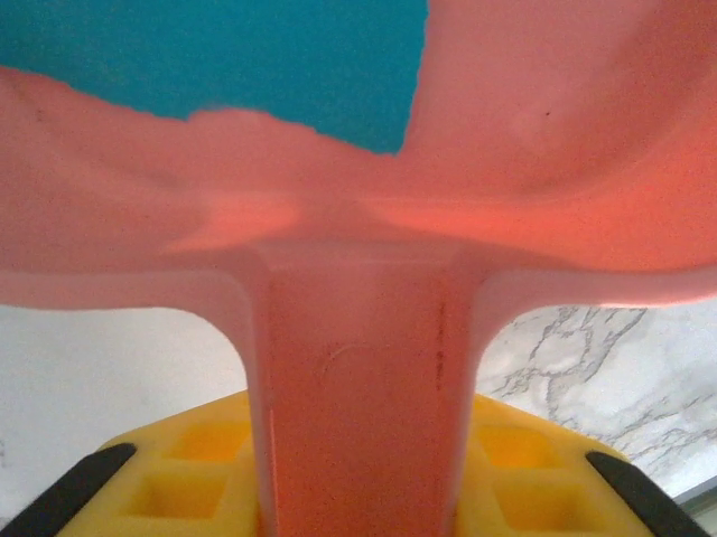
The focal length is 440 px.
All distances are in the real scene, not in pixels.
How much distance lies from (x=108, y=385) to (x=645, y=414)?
0.627ft

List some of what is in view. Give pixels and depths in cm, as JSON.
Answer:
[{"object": "teal scrap", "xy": [223, 57], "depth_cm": 7.7}]

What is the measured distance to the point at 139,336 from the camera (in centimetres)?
13.9

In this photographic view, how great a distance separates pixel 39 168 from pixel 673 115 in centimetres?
10.6

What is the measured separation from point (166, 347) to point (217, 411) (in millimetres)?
75

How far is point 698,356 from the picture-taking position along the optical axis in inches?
5.77

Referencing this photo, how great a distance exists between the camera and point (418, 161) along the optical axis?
82mm

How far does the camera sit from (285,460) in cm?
5.5

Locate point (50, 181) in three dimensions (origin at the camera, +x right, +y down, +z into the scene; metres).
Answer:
(-0.051, -0.014, 0.072)

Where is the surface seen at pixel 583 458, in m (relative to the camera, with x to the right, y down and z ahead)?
(0.032, 0.027, 0.062)

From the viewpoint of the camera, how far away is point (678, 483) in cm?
17.7

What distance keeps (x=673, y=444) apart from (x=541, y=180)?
5.88 inches

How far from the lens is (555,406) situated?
15.5cm

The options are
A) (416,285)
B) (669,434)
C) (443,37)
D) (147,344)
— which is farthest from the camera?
(669,434)

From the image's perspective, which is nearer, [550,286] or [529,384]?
[550,286]

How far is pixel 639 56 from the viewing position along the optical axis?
74 mm

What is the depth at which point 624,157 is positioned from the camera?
0.247 ft

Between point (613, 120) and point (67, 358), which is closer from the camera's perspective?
point (613, 120)
